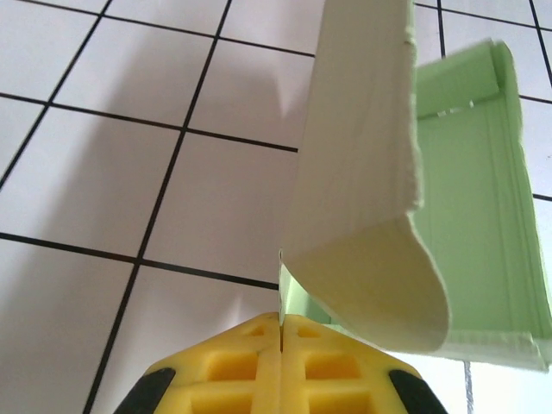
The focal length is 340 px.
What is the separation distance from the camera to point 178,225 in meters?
0.215

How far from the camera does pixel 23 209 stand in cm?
21.0

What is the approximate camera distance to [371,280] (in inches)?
2.53

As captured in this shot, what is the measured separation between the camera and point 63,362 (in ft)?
0.581

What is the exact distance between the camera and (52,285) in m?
0.192

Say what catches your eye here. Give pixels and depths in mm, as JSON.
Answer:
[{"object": "lid", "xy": [362, 172], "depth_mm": 60}]

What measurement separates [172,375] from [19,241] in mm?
192

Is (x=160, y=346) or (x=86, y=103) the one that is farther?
(x=86, y=103)

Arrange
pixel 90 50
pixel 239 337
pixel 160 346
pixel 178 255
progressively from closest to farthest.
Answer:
pixel 239 337
pixel 160 346
pixel 178 255
pixel 90 50

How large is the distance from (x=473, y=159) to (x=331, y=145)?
14.0 cm

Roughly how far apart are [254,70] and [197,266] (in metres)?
0.167

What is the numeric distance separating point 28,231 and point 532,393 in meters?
0.309

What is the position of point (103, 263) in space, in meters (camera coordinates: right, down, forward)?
(-0.101, 0.032, 0.201)

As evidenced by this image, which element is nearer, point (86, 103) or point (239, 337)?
point (239, 337)

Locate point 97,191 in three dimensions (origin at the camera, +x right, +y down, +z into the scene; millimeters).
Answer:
(-114, -11, 219)

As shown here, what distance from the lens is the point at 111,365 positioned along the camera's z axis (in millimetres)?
179

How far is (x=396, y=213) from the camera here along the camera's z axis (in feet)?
0.167

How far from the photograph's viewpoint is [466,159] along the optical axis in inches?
7.06
